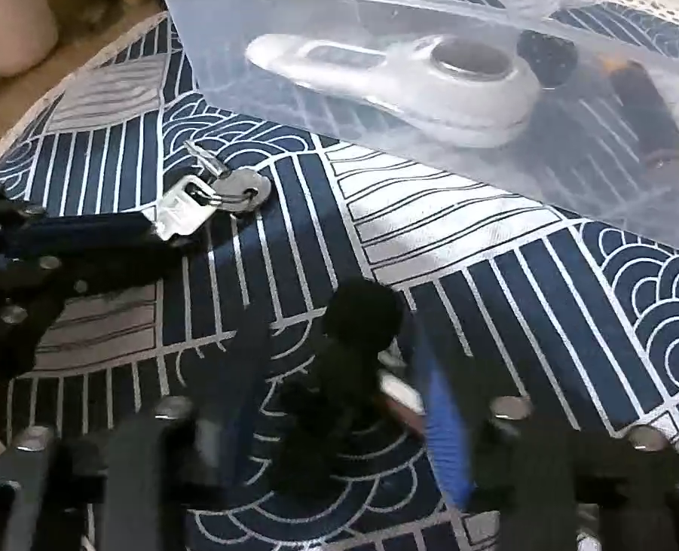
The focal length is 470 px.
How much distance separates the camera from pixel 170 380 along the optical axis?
0.464ft

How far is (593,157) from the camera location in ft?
0.423

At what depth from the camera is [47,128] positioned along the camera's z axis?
0.718 ft

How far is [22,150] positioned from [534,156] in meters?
0.253

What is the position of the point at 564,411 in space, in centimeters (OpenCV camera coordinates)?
(6.4, 4.1, 12.0)

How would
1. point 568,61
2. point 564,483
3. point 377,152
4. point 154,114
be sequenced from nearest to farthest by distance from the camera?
point 564,483
point 568,61
point 377,152
point 154,114

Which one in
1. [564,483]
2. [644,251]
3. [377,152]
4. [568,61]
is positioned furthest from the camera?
[377,152]

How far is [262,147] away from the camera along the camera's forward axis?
195 mm

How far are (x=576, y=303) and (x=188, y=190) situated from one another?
150mm

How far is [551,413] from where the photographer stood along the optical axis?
12.0cm

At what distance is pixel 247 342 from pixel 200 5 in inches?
5.43

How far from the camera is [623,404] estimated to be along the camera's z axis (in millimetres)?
117

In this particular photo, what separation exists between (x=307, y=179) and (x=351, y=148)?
0.078 feet

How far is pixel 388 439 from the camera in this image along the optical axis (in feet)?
0.403

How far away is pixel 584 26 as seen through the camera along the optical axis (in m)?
0.224

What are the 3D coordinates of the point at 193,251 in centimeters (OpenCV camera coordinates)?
(-5.5, -0.8, 16.9)

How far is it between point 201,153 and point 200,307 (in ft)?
0.261

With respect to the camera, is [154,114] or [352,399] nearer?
[352,399]

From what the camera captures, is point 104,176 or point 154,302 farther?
point 104,176

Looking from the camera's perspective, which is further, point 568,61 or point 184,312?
point 184,312

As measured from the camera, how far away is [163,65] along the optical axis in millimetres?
253

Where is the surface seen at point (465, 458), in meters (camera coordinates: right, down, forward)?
(0.021, 0.032, 0.073)

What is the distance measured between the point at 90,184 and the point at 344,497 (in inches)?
7.09
